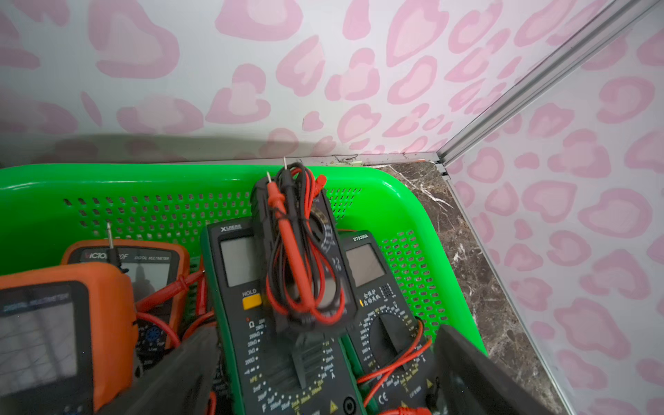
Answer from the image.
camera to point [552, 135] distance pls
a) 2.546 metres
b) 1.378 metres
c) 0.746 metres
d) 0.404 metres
d) 0.404 metres
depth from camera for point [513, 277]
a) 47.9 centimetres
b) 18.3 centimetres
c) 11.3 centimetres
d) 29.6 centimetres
a) 47.9 centimetres
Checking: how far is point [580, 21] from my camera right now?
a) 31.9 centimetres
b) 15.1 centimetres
a) 31.9 centimetres
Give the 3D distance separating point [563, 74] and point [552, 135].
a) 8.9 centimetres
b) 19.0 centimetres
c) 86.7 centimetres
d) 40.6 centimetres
a) 8.9 centimetres
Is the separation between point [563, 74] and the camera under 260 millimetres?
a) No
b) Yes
a) No
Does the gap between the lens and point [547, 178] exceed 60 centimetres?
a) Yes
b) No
b) No
